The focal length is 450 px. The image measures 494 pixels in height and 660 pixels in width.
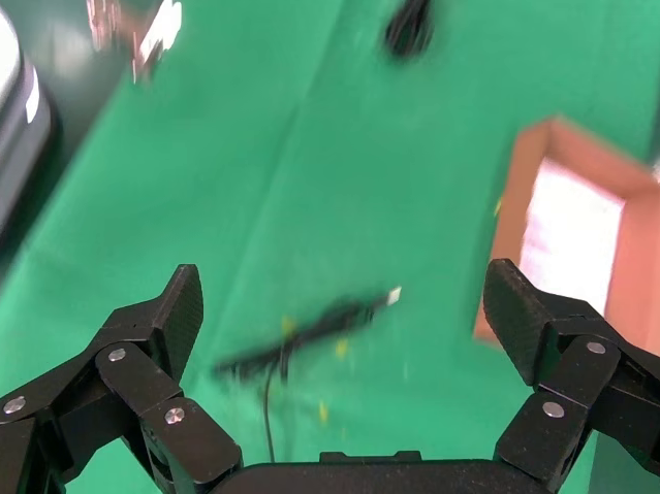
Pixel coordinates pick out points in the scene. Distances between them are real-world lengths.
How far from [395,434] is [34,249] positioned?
0.354m

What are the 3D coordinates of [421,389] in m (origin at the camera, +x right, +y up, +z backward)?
(0.090, -0.141, -0.447)

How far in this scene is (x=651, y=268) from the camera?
0.506 metres

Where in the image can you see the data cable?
(410, 30)

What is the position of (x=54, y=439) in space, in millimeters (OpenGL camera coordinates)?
(-54, -38, -85)

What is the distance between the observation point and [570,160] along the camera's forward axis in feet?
1.736

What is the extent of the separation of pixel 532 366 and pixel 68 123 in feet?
1.253

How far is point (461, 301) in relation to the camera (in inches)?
18.70

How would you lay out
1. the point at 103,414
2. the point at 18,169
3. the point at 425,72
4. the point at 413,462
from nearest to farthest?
the point at 413,462 → the point at 103,414 → the point at 18,169 → the point at 425,72

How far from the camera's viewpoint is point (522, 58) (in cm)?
54.7

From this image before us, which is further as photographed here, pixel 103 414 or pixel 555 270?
pixel 555 270

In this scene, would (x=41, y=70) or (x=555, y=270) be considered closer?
(x=41, y=70)

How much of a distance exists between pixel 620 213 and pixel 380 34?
0.354 meters

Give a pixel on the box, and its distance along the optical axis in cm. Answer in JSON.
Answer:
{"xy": [508, 231], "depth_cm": 48.9}

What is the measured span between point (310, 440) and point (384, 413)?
0.253ft

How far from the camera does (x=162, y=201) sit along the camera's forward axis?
1.245 feet

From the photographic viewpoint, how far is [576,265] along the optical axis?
51.7 cm

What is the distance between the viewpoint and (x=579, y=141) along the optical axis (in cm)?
52.4

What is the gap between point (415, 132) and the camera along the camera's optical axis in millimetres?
481
